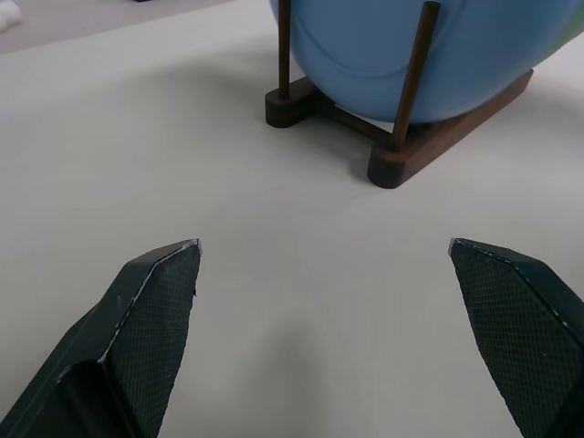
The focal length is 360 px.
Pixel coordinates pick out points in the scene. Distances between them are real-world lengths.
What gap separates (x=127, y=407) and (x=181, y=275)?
0.108 feet

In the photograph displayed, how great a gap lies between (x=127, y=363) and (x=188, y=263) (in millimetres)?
35

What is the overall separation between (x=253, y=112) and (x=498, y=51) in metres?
0.166

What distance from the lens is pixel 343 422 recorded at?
0.115 metres

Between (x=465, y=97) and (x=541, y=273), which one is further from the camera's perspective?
(x=465, y=97)

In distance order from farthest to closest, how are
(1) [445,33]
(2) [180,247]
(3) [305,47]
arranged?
(3) [305,47]
(1) [445,33]
(2) [180,247]

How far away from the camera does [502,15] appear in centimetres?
15.5

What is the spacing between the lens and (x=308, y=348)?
0.440ft

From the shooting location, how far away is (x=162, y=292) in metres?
0.076

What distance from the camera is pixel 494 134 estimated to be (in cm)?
25.7

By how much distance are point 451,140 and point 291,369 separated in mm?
188

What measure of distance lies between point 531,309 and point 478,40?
144 mm

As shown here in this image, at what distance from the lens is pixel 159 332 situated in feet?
0.239

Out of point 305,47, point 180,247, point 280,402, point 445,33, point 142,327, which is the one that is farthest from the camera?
point 305,47

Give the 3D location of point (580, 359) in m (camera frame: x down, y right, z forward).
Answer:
(0.022, 0.046, 0.057)

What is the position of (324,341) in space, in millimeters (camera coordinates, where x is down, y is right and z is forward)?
(46, 12, 136)

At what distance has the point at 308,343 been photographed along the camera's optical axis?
135 mm

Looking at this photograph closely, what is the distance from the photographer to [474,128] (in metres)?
0.261

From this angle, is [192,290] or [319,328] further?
[319,328]

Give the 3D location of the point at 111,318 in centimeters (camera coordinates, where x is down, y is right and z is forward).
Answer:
(1.7, -3.1, 6.2)

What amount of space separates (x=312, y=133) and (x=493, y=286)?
0.632 ft

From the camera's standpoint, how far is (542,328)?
0.065 metres

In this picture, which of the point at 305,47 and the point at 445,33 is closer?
the point at 445,33
